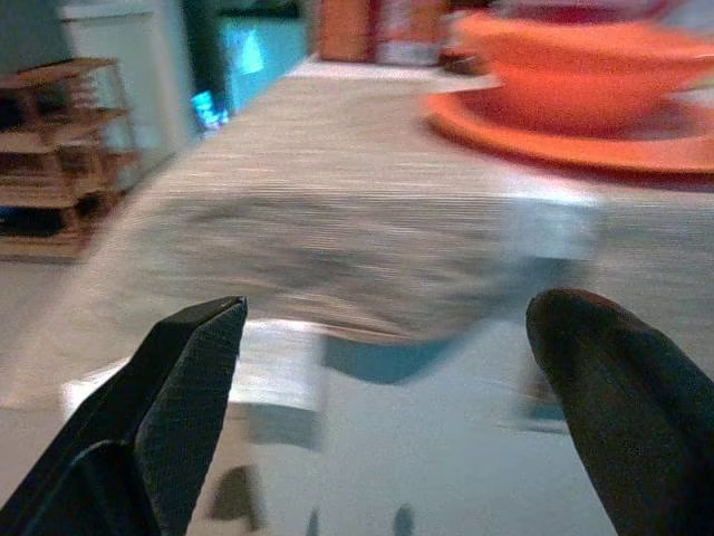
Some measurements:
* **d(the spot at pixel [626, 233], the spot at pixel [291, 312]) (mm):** 184
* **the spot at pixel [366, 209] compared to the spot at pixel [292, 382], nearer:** spot at pixel [366, 209]
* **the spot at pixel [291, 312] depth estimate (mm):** 261
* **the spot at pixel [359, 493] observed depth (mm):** 411
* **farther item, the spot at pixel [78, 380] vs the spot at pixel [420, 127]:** spot at pixel [420, 127]
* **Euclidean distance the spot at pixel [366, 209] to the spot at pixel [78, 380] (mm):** 172
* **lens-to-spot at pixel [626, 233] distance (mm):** 231
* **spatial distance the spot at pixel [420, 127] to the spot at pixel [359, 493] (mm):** 322
